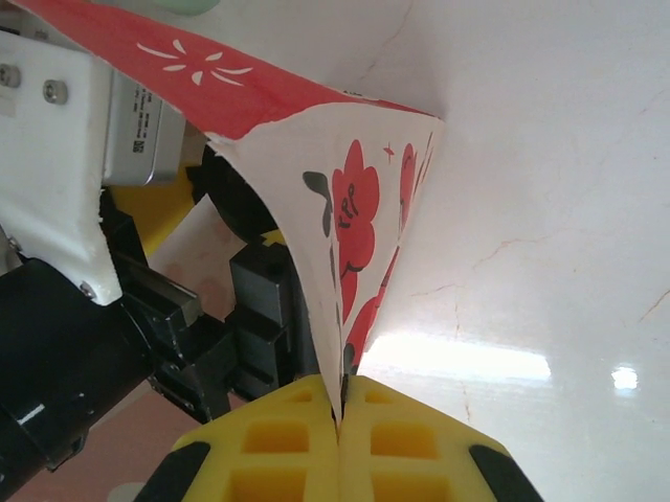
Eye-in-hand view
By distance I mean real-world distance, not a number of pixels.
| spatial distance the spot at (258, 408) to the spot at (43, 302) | 0.087 metres |
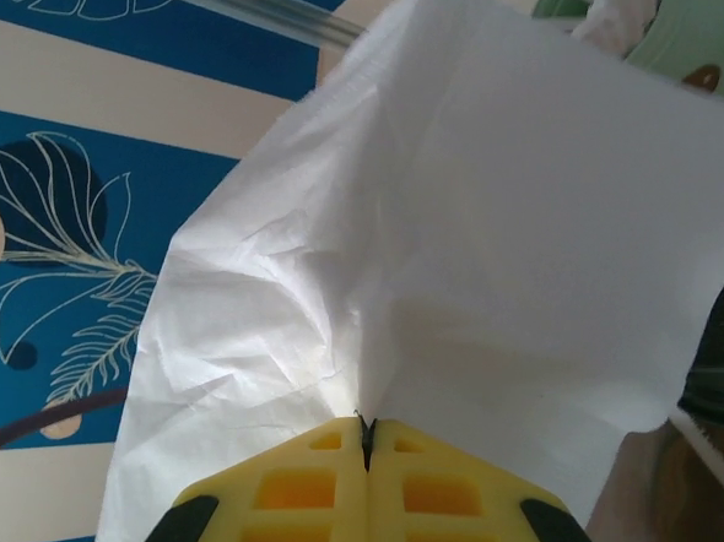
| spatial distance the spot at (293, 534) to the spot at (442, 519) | 0.019 metres |
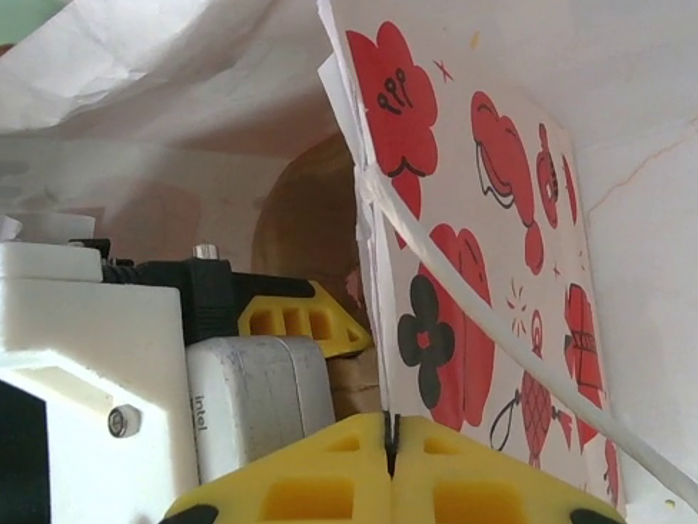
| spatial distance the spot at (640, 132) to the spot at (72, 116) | 0.283 metres |
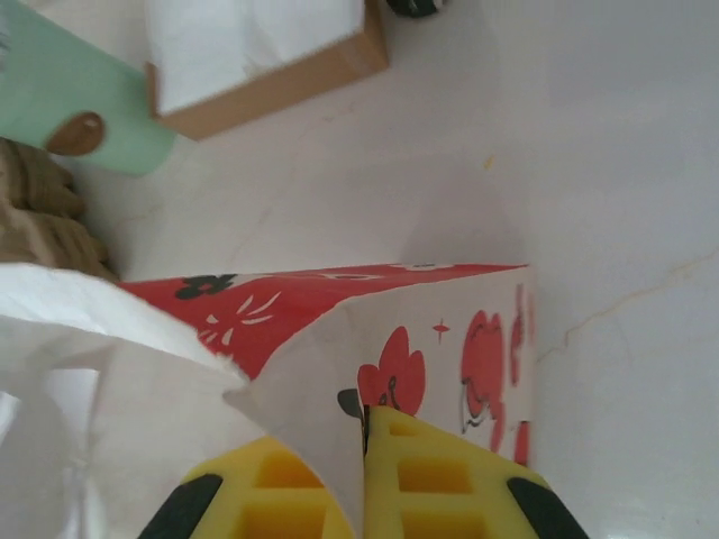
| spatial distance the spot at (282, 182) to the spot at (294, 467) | 0.346 metres |
